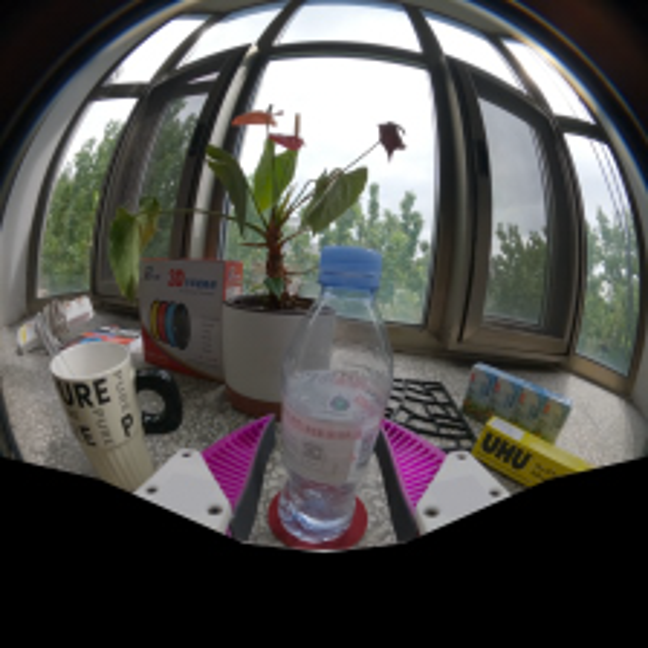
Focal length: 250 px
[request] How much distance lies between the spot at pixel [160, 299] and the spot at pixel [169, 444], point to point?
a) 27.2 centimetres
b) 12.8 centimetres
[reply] a)
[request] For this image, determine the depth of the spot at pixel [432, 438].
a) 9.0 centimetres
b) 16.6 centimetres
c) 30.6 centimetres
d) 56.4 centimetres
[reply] c)
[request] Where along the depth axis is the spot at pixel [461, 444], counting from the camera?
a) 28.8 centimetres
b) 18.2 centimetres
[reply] a)
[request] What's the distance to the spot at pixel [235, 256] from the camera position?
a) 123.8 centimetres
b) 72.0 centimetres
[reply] b)
